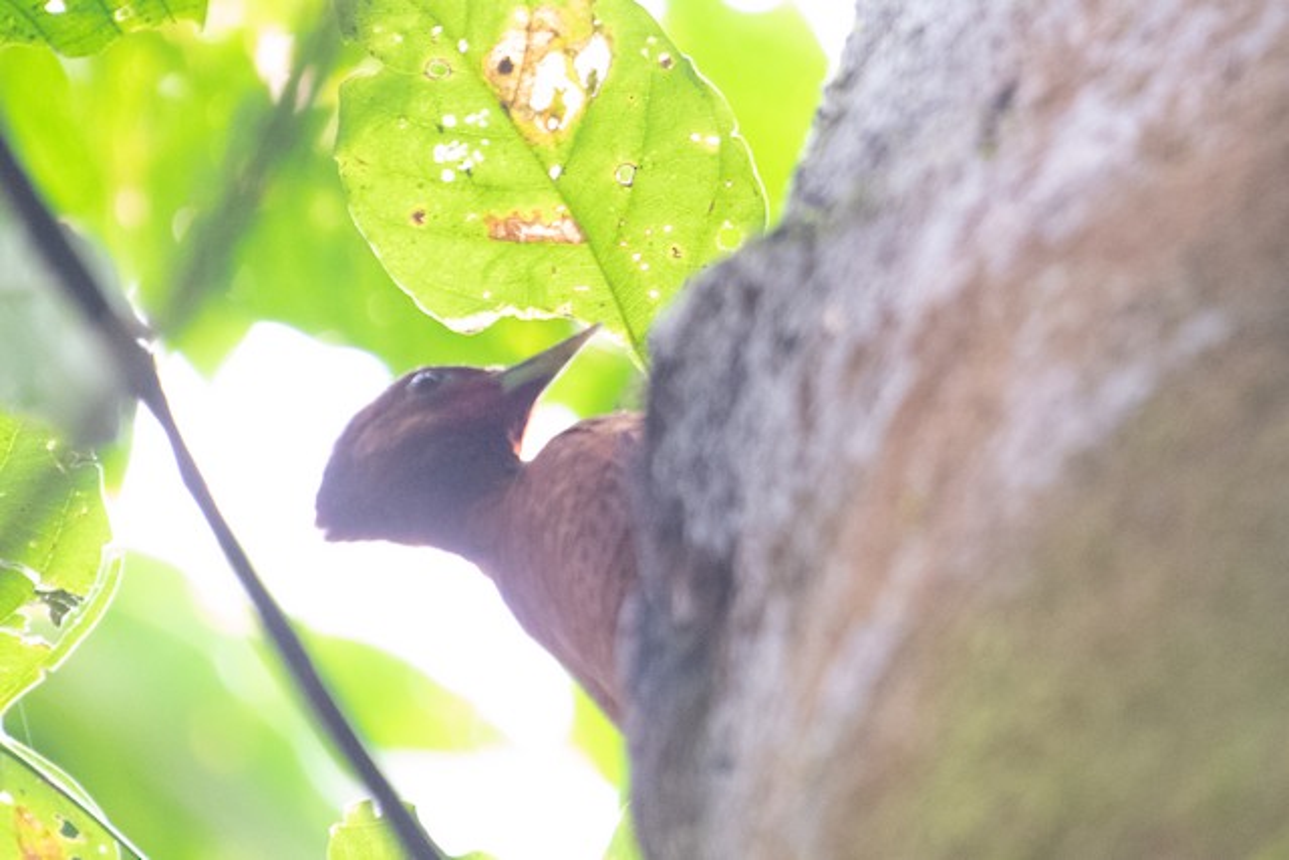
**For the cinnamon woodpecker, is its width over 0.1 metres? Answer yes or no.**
No.

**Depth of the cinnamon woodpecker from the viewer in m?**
0.492 metres.

